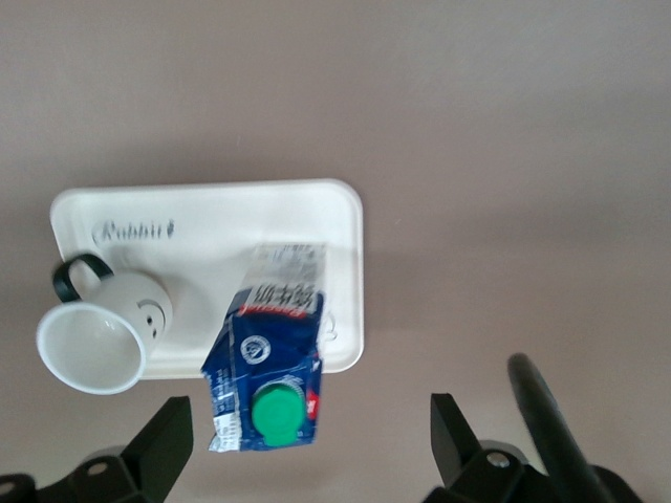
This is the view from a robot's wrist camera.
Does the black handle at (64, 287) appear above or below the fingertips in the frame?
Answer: Above
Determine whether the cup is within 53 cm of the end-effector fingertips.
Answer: Yes
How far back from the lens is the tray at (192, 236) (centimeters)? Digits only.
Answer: 41.6
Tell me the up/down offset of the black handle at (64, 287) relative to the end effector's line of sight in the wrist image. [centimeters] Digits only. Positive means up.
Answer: 0.4
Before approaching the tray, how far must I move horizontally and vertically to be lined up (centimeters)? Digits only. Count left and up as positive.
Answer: 13.6, 4.7
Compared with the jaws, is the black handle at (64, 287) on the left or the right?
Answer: left
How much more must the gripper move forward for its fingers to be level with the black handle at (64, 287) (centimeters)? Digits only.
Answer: 21.1
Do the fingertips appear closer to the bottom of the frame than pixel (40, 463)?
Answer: No
